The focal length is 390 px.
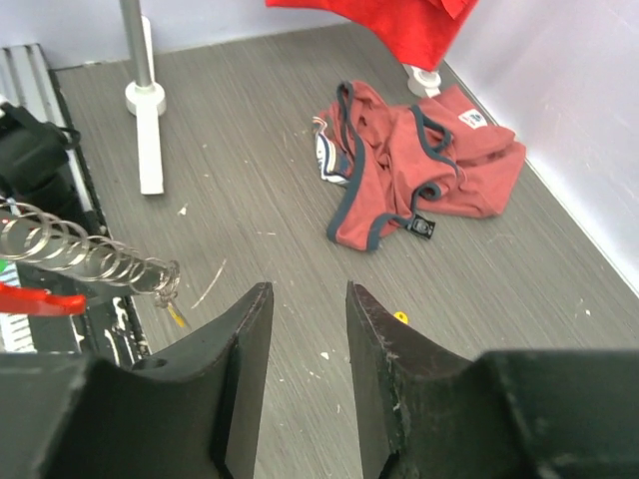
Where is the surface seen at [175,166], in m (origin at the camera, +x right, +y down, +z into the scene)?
(-0.207, -0.116, 0.583)

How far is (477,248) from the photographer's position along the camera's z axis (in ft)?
2.006

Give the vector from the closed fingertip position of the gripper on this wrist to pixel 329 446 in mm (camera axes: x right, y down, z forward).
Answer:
(20, 216, 300)

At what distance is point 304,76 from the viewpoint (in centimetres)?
71.7

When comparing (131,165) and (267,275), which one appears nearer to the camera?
(267,275)

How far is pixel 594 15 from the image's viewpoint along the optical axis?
57.2cm

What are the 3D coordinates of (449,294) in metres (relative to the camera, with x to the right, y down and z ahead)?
(0.196, 0.074, 0.567)

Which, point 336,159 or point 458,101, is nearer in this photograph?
point 336,159

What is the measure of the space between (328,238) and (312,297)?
0.302 ft

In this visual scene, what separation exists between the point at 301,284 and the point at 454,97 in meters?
0.458

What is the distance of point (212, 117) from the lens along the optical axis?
2.090ft

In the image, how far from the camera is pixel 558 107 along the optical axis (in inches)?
25.99

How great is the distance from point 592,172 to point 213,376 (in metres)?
0.766

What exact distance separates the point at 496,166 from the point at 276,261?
0.416 m

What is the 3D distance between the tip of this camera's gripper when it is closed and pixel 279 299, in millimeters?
376

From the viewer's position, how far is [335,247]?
1.863ft

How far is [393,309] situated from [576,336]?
28.2 cm

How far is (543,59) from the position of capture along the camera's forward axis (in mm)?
654

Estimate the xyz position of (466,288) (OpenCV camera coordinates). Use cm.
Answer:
(22.5, 6.6, 57.6)

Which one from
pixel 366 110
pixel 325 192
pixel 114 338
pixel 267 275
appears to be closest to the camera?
pixel 114 338

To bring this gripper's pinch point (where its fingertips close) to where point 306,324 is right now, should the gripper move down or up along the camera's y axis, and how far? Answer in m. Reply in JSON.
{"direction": "down", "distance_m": 0.087}

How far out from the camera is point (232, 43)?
72.5cm

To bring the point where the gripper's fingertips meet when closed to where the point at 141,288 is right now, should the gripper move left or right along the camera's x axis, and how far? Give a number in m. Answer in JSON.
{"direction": "left", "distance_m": 0.096}

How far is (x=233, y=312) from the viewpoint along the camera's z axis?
0.110m

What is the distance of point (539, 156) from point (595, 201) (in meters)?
0.124

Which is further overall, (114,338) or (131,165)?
(131,165)

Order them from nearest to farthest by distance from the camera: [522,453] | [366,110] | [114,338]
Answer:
[522,453] < [114,338] < [366,110]
